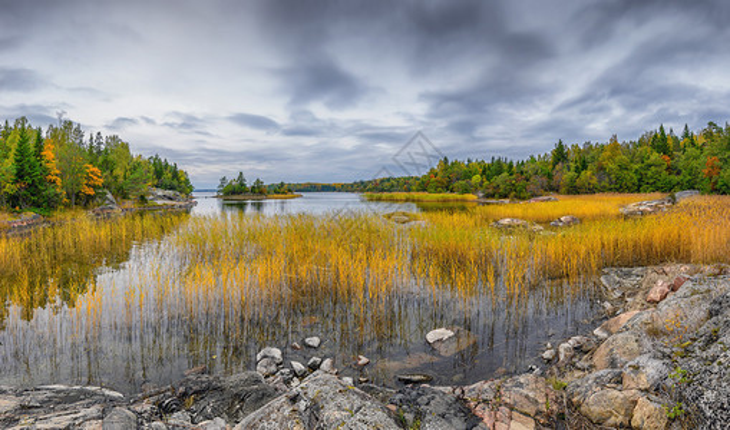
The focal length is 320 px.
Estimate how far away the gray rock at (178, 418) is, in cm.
366.6
